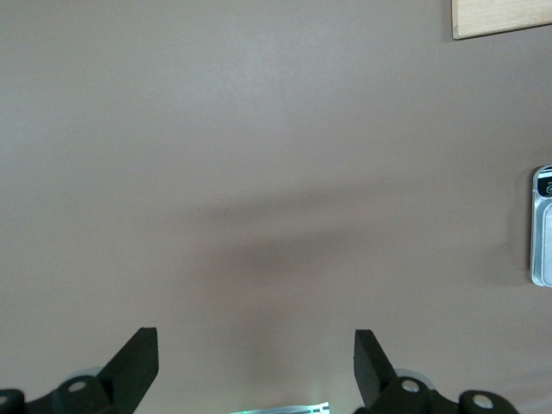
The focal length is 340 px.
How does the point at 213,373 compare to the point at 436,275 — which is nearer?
the point at 436,275

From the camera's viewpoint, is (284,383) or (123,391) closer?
(123,391)

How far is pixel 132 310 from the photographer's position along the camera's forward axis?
0.579 metres

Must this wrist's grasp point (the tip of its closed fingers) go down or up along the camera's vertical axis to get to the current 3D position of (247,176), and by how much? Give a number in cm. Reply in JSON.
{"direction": "up", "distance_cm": 11.5}

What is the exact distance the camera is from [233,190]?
0.525 m

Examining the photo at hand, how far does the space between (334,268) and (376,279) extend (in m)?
0.076

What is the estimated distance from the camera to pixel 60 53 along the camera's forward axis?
0.473m

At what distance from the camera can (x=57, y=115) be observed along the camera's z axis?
49.4 centimetres

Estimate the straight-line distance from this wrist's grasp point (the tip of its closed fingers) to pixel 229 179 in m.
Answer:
0.379

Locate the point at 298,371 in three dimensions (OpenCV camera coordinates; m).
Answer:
(0.037, 0.296, 0.613)

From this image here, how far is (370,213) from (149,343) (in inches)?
17.56

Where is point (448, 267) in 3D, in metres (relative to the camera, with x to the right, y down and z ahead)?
(0.286, 0.096, 0.561)

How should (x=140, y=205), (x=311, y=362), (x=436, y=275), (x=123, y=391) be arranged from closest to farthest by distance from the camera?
(x=123, y=391) → (x=140, y=205) → (x=436, y=275) → (x=311, y=362)

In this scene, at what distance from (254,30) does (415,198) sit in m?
0.349

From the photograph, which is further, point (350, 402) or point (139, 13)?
point (350, 402)

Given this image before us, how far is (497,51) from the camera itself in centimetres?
47.5

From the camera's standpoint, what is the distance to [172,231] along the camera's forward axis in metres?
0.542

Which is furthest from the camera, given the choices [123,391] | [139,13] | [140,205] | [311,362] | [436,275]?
[311,362]

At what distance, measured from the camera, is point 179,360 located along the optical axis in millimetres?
606

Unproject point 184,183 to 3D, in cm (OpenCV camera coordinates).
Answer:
(-14.8, -4.3, 52.2)

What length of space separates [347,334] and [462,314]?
20.6cm

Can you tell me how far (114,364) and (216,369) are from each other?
1.809 ft

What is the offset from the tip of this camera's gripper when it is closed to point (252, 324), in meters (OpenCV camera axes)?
(-0.036, 0.138, 0.423)

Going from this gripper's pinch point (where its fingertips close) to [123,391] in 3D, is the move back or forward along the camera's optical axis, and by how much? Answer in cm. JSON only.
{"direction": "back", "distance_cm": 4.5}

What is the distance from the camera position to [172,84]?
1.588 ft

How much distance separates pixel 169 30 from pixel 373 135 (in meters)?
0.331

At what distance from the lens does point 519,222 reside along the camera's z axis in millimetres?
541
